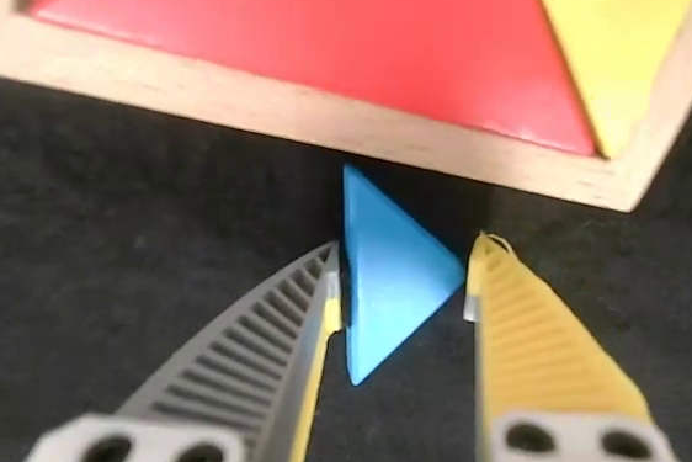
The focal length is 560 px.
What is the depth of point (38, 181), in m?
0.114
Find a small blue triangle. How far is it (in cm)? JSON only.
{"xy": [390, 275], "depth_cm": 11.4}
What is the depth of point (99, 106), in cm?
10.7
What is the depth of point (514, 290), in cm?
10.7
